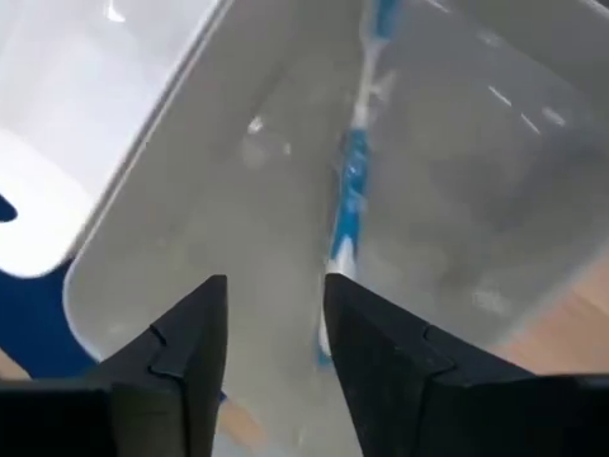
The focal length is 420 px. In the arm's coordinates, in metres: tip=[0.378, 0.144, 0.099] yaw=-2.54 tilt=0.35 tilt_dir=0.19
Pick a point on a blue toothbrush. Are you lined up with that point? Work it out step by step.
Blue toothbrush: pixel (347, 207)
Going straight down, the gripper lands at: (331, 223)
Offset right in the picture ≈ 0.008 m
Offset up in the picture ≈ 0.009 m
Picture right, in the arm's axes = (cos(yaw), sin(yaw)) = (cos(-2.54), sin(-2.54)) = (-0.824, -0.566)
Picture up, in the arm's axes = (-sin(yaw), cos(yaw)) = (0.566, -0.824)
Move = offset right × picture right + offset up × picture up = 0.008 × (-0.824, -0.566) + 0.009 × (0.566, -0.824) = (-0.001, -0.012) m
New position = tip + move = (0.378, 0.144) + (-0.001, -0.012) = (0.377, 0.132) m
Length of the move = √((-0.001)² + (-0.012)²) = 0.012 m
Lined up (within 0.02 m)? 0.012 < 0.02, so yes
